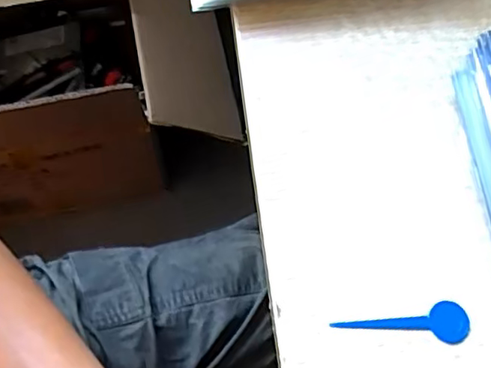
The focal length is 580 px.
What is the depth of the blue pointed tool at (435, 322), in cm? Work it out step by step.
Edges: (330, 323), (463, 342)
Real span parallel to the image plane: about 7.3 cm
Span in pixels = sqrt((463 - 330)^2 + (342 - 323)^2) = 134 px
Depth = focal length * real span / span in pixels = 580 * 7.3 / 134 = 31.6 cm
